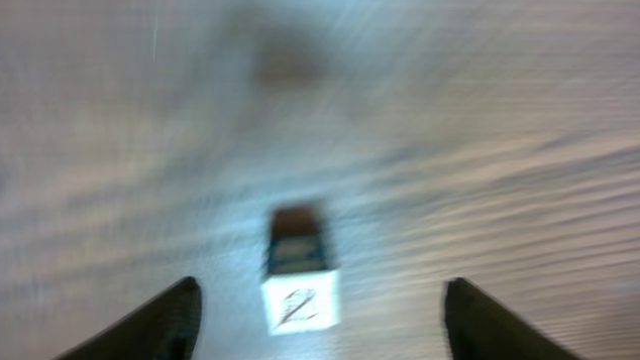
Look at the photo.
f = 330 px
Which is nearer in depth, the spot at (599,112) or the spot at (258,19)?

the spot at (258,19)

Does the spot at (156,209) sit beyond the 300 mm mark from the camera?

no

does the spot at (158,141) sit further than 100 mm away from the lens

yes

